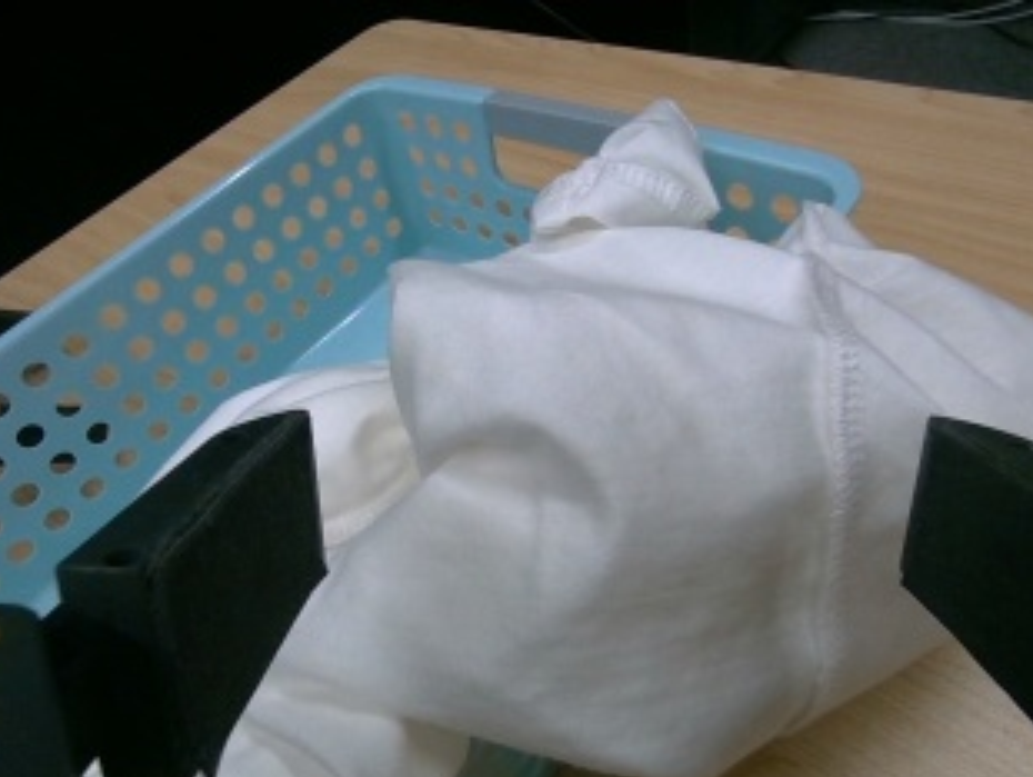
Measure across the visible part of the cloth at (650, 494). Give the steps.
Actual size ≈ 11.2 cm
Edges: (391, 343), (921, 652)
Size in pixels = √((921 − 391)² + (652 − 343)²) = 613 px
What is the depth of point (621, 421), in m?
0.11
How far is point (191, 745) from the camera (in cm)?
6.5
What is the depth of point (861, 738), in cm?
18.8
